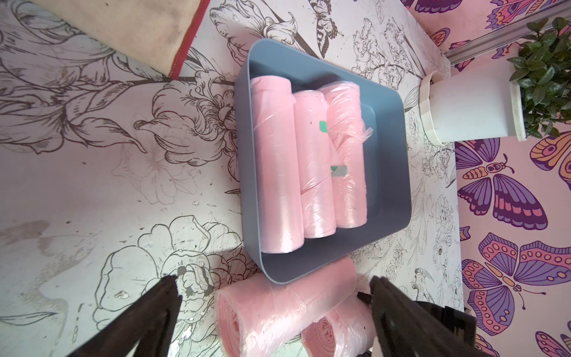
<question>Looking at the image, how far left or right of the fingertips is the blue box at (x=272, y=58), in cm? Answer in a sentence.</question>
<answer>The side offset from the fingertips to the blue box works out to 0.4 centimeters to the left.</answer>
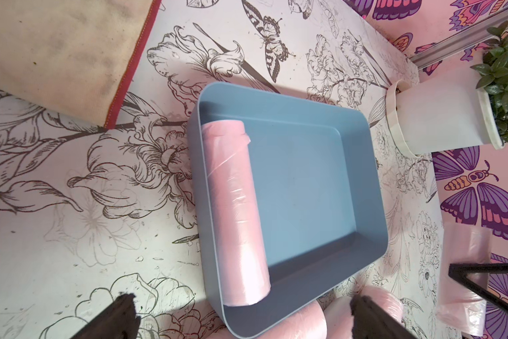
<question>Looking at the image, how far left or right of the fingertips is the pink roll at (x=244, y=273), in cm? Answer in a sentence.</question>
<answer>The side offset from the fingertips to the pink roll at (x=244, y=273) works out to 0.2 centimeters to the left.</answer>
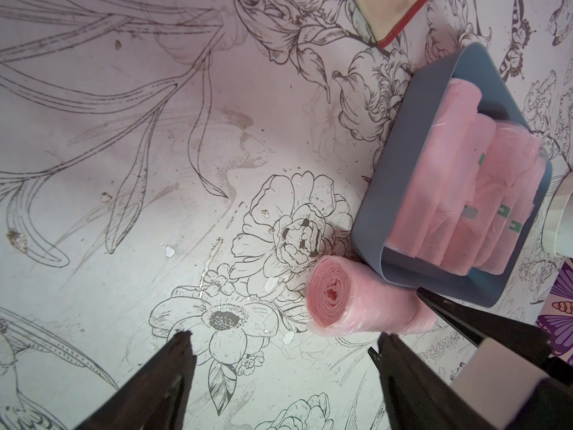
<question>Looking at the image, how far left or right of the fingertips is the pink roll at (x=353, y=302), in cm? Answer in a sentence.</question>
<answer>The side offset from the fingertips to the pink roll at (x=353, y=302) works out to 4.5 centimeters to the right.</answer>
